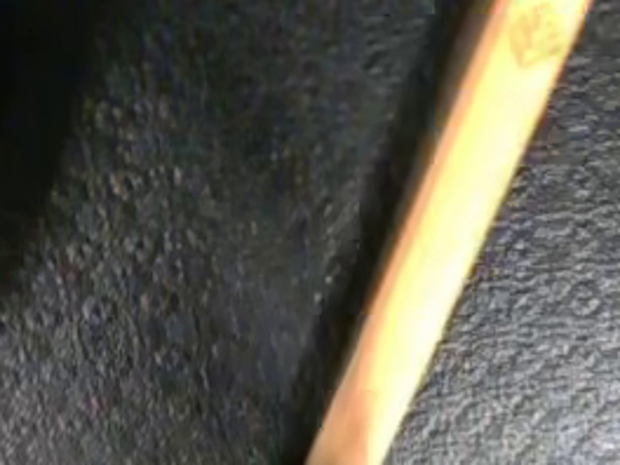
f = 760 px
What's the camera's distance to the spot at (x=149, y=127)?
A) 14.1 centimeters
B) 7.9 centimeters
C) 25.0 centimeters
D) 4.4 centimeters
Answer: B
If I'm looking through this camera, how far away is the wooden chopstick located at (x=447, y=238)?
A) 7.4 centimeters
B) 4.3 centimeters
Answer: A
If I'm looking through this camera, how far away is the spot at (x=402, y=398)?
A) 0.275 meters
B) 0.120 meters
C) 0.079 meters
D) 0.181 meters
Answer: C
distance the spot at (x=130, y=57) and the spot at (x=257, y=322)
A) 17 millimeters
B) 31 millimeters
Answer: B
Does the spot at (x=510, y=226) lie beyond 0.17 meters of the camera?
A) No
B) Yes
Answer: A
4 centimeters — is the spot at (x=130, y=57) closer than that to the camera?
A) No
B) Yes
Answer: A
